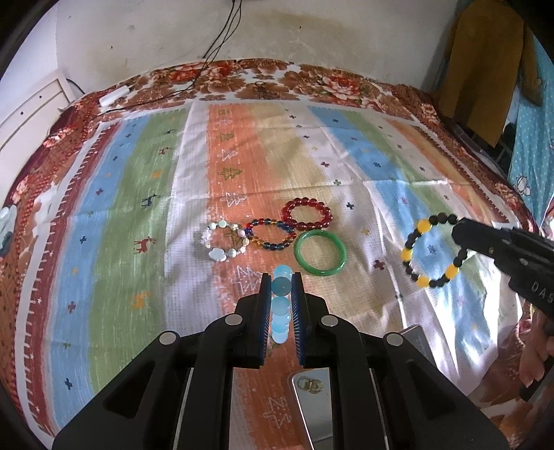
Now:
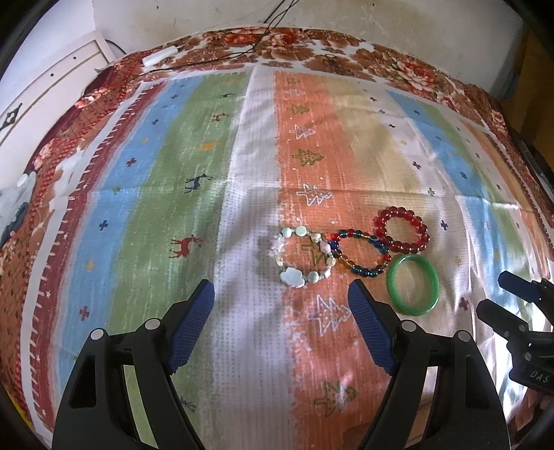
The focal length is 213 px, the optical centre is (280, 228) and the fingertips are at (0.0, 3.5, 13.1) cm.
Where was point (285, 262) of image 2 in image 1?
[212, 246]
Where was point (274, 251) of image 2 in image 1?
[203, 239]
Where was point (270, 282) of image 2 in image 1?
[203, 261]
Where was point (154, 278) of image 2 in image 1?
[124, 270]
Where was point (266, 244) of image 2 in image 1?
[199, 236]
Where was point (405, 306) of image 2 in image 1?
[314, 269]
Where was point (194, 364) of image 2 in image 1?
[153, 324]
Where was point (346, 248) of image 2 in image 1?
[258, 232]
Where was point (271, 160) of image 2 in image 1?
[202, 179]
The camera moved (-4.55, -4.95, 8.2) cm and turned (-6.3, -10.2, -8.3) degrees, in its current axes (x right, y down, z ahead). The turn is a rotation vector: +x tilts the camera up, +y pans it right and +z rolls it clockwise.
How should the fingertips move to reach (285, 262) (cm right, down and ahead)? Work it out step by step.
In image 1: (212, 246)
Lens distortion: small
Without the rotation = (212, 246) rotated by (6.3, 10.2, 8.3) degrees = (252, 215)
Shift in y = 215 - 262 = -47 px
Pixels from centre = 215 - 228 = -13 px
Depth = (focal length * move down - pixels from centre * move ahead) / shift = (213 * (-4.95) - (-13) * 8.2) / (-47) = (-1054.35 - (-106.6)) / (-47) = -947.75 / (-47) = 20.2 cm
Right of the camera = (x - centre x) * depth / focal length = (285 - 280) * 20.2 / 213 = 0.5 cm
Down from the camera = (y - centre y) * depth / focal length = (262 - 228) * 20.2 / 213 = 3.2 cm
Offset = (right, down, depth) - fingertips = (0.5, 3.2, 20.2) - (0.0, 3.5, 13.1) = (0.5, -0.3, 7.1) cm
Is that point where the fingertips would close? no
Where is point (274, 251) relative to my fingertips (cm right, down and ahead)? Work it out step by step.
In image 1: (203, 239)
Lens distortion: small
Without the rotation = (203, 239) rotated by (6.3, 10.2, 8.3) degrees = (244, 208)
Shift in y = 208 - 251 = -43 px
Pixels from centre = 208 - 228 = -20 px
Depth = (focal length * move down - pixels from centre * move ahead) / shift = (213 * (-4.95) - (-20) * 8.2) / (-43) = (-1054.35 - (-164)) / (-43) = -890.35 / (-43) = 20.7 cm
Right of the camera = (x - centre x) * depth / focal length = (274 - 280) * 20.7 / 213 = -0.6 cm
Down from the camera = (y - centre y) * depth / focal length = (251 - 228) * 20.7 / 213 = 2.2 cm
Offset = (right, down, depth) - fingertips = (-0.6, 2.2, 20.7) - (0.0, 3.5, 13.1) = (-0.6, -1.3, 7.6) cm
Is that point where the fingertips would close? no
